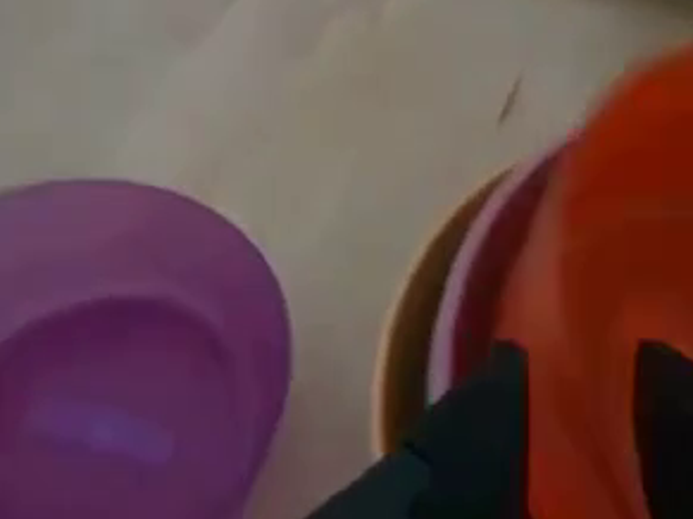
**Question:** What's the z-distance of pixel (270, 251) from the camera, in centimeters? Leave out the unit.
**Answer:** 29.0

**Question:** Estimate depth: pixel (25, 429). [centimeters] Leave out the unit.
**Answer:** 25.6

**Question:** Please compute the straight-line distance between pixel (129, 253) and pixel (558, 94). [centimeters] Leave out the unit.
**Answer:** 18.6

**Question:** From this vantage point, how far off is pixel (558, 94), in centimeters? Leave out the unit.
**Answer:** 32.9

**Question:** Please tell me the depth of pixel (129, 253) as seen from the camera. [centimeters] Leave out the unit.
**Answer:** 27.0

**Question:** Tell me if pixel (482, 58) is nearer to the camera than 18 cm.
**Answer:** No.

